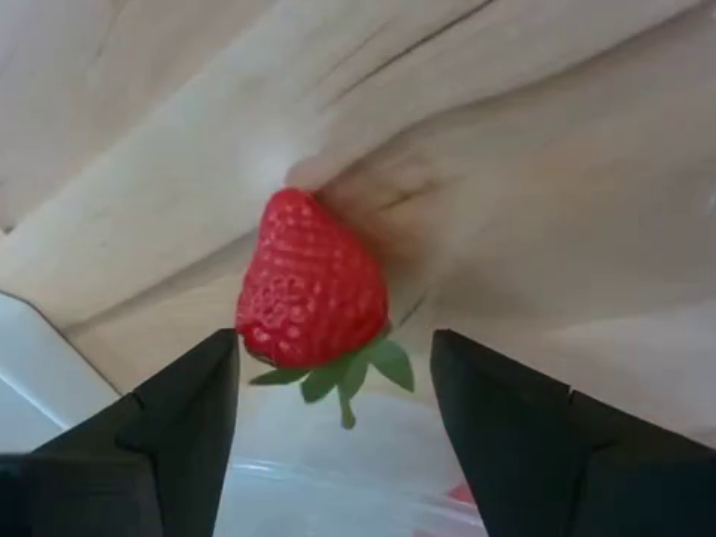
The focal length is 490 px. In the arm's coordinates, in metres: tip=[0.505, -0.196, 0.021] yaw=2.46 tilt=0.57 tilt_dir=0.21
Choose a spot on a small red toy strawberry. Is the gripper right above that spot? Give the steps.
Small red toy strawberry: at (312, 300)
Where the gripper would land: (349, 351)
Error right in the picture: about -0.008 m
Error up in the picture: about 0.018 m
Picture right, in the arm's axes = (cos(yaw), sin(yaw)) = (cos(2.46), sin(2.46)) = (-0.777, 0.630)
Picture up, in the arm's axes = (-sin(yaw), cos(yaw)) = (-0.630, -0.777)
Move = error right * picture right + error up * picture up = -0.008 * (-0.777, 0.630) + 0.018 * (-0.630, -0.777) = (-0.005, -0.019) m
Goal = tip + move = (0.505, -0.196) + (-0.005, -0.019) = (0.500, -0.215) m
Length of the move = sqrt((-0.005)^2 + (-0.019)^2) = 0.01965 m
Lined up (within 0.02 m)? 0.01965 < 0.02, so yes
